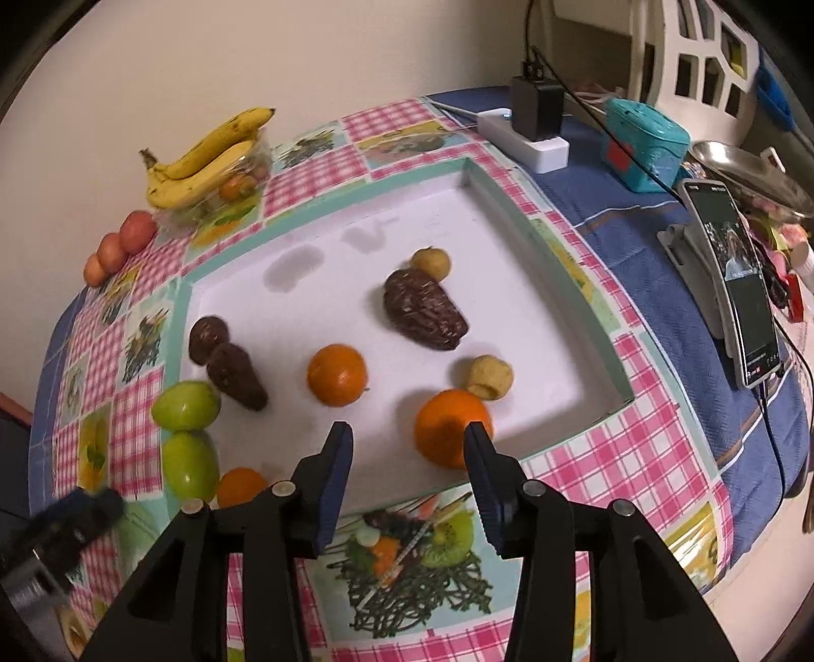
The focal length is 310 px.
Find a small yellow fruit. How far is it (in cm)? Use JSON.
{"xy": [433, 260], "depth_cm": 18.9}
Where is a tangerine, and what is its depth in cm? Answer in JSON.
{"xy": [442, 421], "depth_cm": 14.0}
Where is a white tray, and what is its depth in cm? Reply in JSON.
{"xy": [306, 291], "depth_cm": 23.0}
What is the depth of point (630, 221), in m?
0.203
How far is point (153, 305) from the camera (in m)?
0.285
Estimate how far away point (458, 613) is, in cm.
11.6
